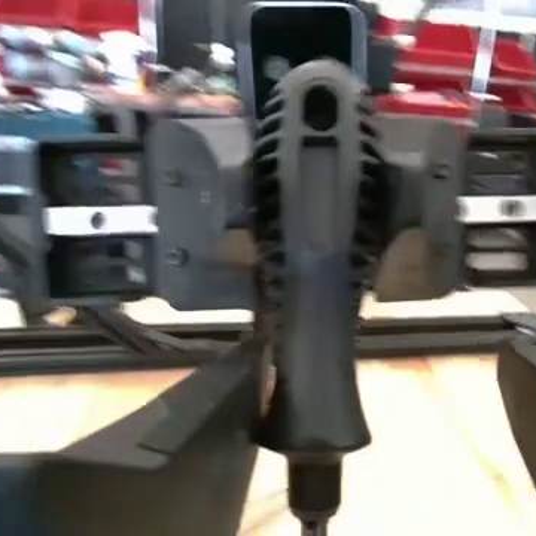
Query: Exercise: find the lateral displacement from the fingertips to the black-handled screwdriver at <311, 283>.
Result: 0.6 in to the left
